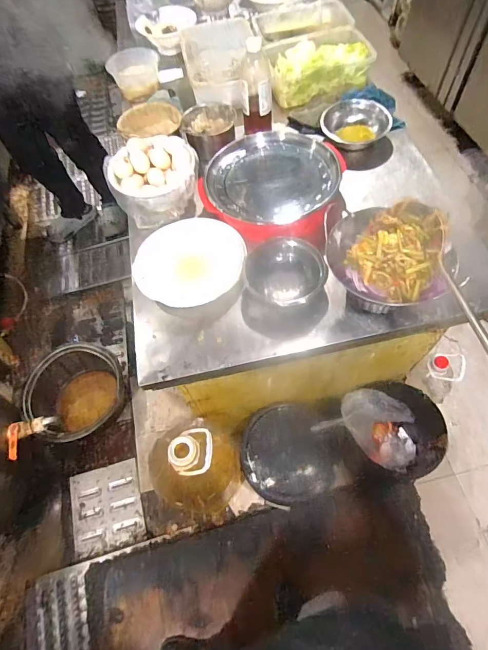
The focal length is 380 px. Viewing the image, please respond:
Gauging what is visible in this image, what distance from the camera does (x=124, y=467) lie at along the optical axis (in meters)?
1.486

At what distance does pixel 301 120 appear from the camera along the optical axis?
44.51 inches

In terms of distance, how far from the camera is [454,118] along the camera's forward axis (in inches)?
87.86

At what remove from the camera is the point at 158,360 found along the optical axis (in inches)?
31.83

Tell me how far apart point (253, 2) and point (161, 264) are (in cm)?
128.1

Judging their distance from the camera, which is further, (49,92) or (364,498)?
(49,92)

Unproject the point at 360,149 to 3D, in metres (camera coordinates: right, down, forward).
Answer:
(0.324, -0.488, 1.059)

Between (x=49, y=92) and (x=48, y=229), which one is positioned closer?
(x=49, y=92)

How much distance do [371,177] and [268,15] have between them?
2.661 feet

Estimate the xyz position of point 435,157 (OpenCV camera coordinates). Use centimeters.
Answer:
(124.1, -108.5, 246.7)

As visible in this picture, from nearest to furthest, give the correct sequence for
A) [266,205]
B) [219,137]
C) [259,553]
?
[266,205], [219,137], [259,553]

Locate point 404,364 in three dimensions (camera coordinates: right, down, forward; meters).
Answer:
(0.499, 0.123, 1.200)

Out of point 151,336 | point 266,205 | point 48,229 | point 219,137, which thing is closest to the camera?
point 151,336

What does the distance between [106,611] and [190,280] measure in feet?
3.735

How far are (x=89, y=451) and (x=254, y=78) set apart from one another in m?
1.426

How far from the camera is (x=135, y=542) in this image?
1373 millimetres

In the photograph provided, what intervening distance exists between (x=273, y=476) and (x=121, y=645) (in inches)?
28.85

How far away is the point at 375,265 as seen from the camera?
2.288 feet

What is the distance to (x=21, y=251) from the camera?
80.80 inches

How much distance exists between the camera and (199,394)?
1039 millimetres

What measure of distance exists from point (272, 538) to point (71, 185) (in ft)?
6.323

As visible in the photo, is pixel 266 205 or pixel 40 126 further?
pixel 40 126

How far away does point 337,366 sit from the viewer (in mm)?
1103
